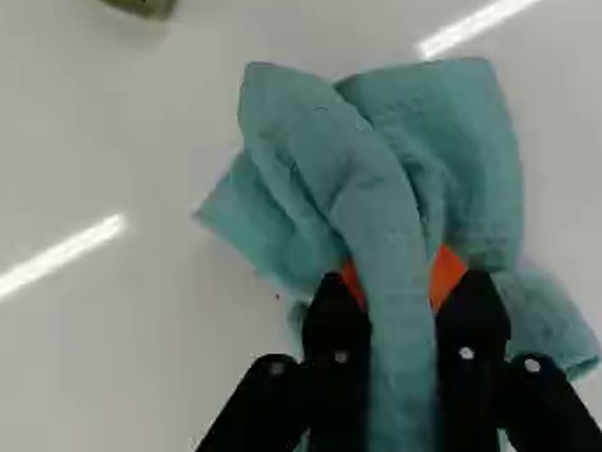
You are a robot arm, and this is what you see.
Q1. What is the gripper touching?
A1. It appears to be gripping a teal cloth.

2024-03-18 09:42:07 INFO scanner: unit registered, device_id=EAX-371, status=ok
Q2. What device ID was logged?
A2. The logged device ID is EAX-371.

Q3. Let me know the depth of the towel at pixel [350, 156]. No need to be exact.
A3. 129 millimetres.

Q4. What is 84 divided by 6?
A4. 84 divided by 6 is 14.

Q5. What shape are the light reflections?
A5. Long, straight streaks

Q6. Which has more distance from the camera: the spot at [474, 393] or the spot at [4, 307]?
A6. The spot at [4, 307].

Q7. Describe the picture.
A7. A black gripper with orange-red pads is at a crumpled teal cloth on a shiny whitish surface with bright streaks of reflected light.

